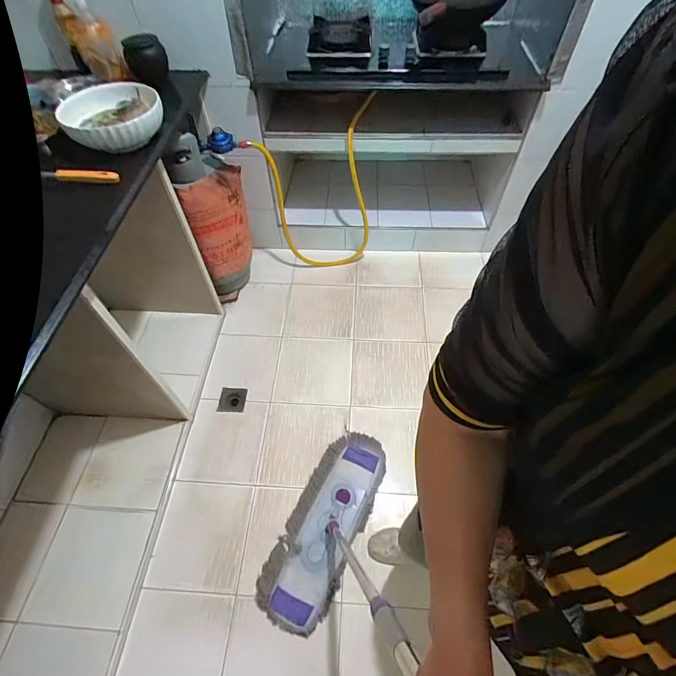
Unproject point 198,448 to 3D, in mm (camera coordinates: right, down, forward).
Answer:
(-480, 380, 1316)

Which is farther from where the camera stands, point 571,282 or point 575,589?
point 575,589

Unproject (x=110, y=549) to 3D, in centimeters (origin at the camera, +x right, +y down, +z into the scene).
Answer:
(-67.6, 62.8, 113.9)

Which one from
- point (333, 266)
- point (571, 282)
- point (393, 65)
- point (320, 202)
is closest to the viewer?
point (571, 282)

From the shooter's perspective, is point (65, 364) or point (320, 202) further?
point (320, 202)

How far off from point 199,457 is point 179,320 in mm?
574

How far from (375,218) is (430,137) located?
425 millimetres

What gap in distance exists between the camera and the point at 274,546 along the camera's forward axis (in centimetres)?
114.1

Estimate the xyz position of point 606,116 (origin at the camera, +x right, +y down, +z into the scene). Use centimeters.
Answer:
(10.8, -8.9, 15.5)

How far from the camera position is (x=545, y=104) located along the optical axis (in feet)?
4.076

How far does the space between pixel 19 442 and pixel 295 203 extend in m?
1.837

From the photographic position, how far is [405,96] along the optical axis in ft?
4.128

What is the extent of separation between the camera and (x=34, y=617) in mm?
1006

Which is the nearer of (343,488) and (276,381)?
(343,488)

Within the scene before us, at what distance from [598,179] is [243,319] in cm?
153.3

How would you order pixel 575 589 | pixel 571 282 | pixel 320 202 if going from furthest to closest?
pixel 320 202, pixel 575 589, pixel 571 282

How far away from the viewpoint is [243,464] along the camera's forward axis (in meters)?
1.282

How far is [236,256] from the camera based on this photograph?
1.534 metres

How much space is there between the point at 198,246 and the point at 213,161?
30.1 cm

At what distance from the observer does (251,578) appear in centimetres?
110.0

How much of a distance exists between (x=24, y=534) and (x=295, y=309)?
1.169 meters

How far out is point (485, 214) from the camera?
164.8cm

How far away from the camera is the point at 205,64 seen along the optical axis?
1282 mm
